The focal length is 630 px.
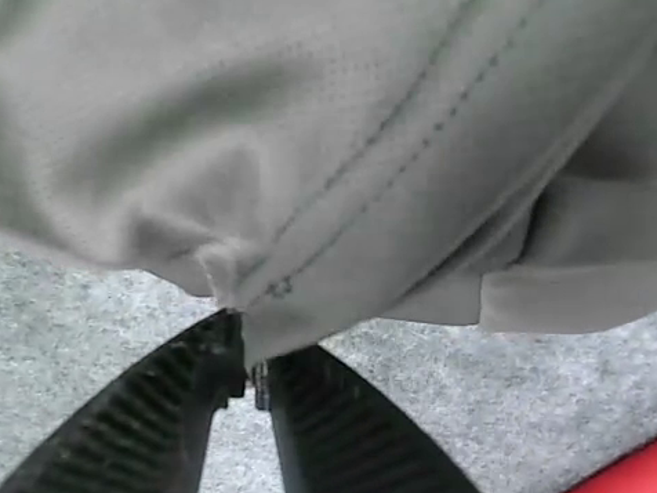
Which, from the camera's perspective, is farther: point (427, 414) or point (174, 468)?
point (427, 414)

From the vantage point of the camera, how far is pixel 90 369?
7.56 inches

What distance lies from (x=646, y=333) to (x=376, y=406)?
11.5 centimetres

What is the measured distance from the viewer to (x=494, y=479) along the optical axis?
226 mm

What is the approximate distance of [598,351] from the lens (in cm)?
18.9

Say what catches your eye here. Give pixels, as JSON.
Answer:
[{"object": "olive shirt", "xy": [268, 91]}]

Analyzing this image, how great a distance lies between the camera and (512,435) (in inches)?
8.36

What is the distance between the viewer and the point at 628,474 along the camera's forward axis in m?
0.21

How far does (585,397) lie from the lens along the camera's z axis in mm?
199

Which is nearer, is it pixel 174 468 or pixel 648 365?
pixel 174 468

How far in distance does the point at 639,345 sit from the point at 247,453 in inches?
5.02

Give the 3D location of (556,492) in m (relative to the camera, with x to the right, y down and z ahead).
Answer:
(0.079, 0.085, 0.224)

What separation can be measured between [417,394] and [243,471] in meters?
0.07

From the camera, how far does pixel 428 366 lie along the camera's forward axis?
0.20 m

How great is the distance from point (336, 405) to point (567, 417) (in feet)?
0.42

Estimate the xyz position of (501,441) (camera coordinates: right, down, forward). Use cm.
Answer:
(5.8, 6.5, 21.5)

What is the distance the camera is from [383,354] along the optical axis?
197mm

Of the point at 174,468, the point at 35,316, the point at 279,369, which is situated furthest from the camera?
the point at 35,316
